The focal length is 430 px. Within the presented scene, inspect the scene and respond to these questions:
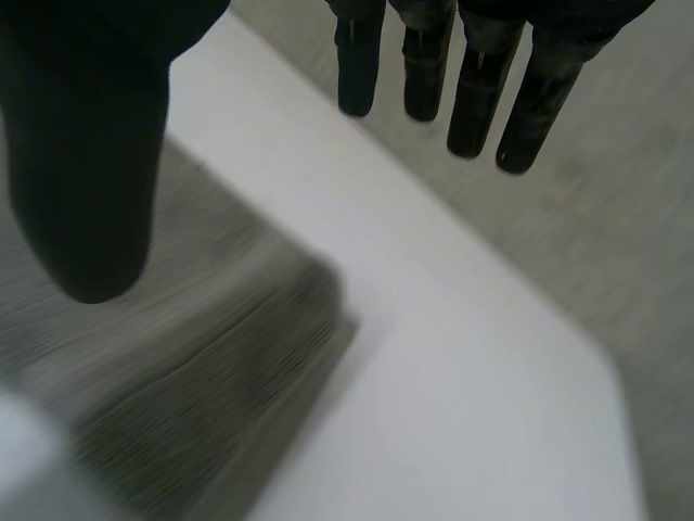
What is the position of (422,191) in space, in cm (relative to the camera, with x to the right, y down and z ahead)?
(12.3, -10.1, 66.5)

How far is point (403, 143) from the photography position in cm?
66.7

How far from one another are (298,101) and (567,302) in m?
0.50

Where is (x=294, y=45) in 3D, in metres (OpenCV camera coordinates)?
(-0.080, -0.345, 0.693)

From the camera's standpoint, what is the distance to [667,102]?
51.1cm

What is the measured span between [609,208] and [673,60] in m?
0.18

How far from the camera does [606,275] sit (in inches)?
23.67

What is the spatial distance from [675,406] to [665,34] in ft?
1.65

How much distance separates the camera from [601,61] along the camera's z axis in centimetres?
52.6

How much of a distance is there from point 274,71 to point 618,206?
1.746ft

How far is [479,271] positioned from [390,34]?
369 millimetres

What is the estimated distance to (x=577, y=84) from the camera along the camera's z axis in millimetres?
544

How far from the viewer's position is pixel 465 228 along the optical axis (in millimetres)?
668

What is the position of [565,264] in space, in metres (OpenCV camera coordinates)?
(0.325, 0.011, 0.621)

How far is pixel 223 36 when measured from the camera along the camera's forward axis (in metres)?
0.64

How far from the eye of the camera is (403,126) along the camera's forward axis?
2.159 feet

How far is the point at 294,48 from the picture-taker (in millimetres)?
695

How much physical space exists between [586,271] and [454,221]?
19.9cm
